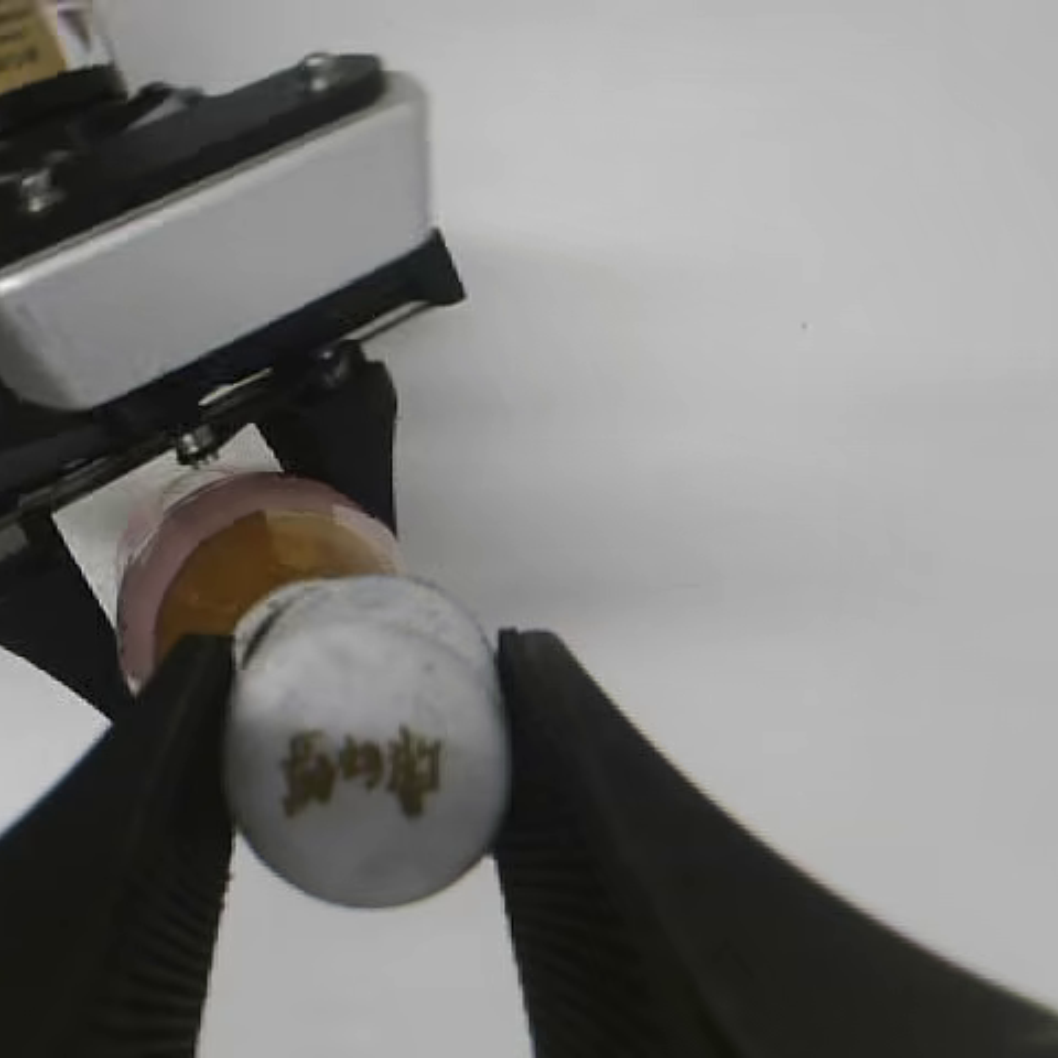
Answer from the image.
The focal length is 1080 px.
the white cap aperture needed (centimetres) = 2.6
straight-line distance the white cap near (369,768) to the bottle near (247,558) (centimetres) = 9.5
farther target (the white cap, the bottle) = bottle
